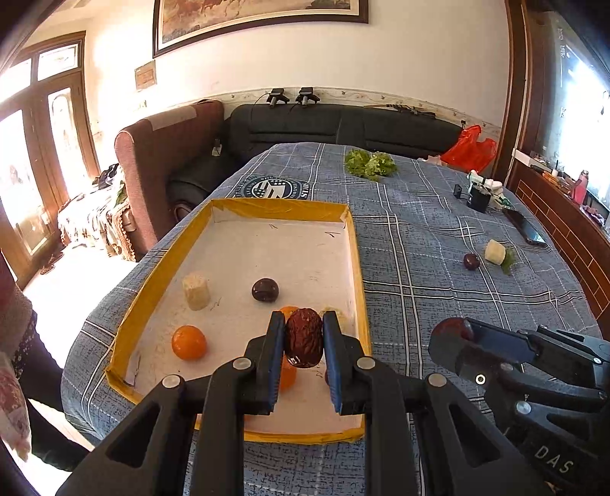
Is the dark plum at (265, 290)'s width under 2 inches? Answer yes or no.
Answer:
Yes.
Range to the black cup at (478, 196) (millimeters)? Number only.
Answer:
425
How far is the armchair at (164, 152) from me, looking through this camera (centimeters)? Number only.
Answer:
108.7
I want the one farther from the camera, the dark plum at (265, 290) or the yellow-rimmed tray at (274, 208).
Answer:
yellow-rimmed tray
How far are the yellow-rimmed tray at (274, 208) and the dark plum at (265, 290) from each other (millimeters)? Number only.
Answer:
165
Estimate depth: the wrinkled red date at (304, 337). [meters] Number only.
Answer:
0.105
